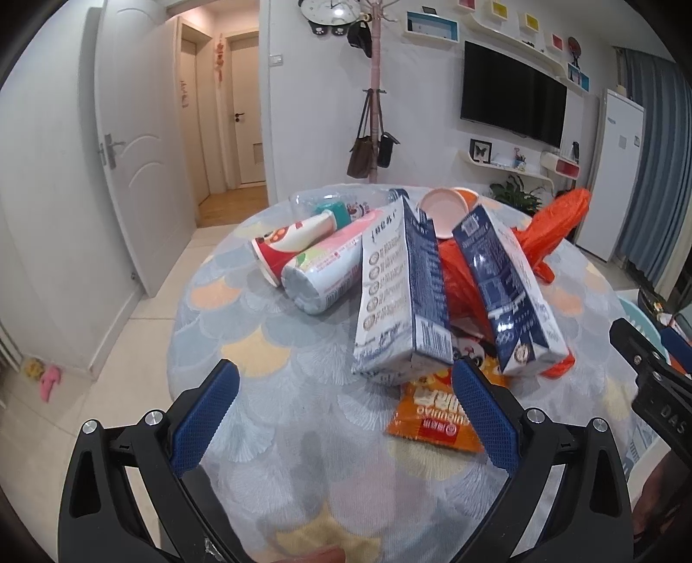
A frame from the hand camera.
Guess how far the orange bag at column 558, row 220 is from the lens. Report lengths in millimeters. Around 164 millimeters.
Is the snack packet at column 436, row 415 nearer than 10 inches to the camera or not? Yes.
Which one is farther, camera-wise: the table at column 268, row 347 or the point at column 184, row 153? The point at column 184, row 153.
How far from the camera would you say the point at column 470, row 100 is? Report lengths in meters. Around 1.369 meters.
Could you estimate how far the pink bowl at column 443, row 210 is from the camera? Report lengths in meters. Around 0.254 meters.
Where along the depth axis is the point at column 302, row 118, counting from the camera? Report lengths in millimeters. Around 1496 millimeters.
